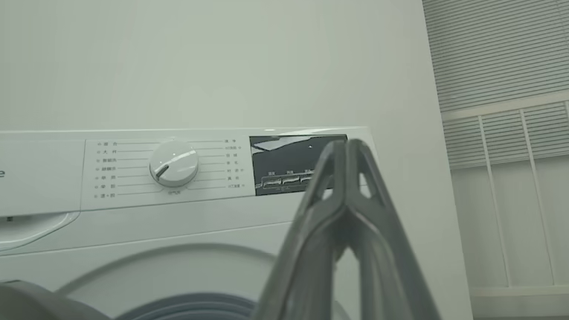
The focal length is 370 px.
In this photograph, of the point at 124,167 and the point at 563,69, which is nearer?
the point at 124,167

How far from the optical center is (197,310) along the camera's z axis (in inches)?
19.00

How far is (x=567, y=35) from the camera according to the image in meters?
1.48

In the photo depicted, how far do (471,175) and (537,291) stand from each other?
0.64 m

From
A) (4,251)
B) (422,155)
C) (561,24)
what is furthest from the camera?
(561,24)

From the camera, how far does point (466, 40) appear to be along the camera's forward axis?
67.44 inches

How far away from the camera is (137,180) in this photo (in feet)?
1.59

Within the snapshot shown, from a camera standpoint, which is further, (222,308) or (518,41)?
(518,41)

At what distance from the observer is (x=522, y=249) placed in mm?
1696

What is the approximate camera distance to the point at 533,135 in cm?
160.4

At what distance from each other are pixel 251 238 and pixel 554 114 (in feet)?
5.60

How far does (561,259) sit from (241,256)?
1.81 m

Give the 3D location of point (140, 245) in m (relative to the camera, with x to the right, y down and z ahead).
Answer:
(-0.166, 0.098, 0.472)

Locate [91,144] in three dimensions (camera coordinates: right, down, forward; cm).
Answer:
(-22.8, -2.0, 48.3)

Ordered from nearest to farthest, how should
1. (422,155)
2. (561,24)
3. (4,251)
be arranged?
(4,251), (422,155), (561,24)

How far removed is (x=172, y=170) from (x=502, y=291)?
1858 millimetres

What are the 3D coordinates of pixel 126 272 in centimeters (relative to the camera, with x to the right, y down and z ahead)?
(-18.1, 13.0, 47.4)

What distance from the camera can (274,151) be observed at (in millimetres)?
534

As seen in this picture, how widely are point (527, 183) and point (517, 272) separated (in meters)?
0.46

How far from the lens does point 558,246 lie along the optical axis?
5.266ft

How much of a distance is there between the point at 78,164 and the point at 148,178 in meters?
0.08

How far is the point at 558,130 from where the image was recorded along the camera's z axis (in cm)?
154.3

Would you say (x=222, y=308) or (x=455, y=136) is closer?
(x=222, y=308)
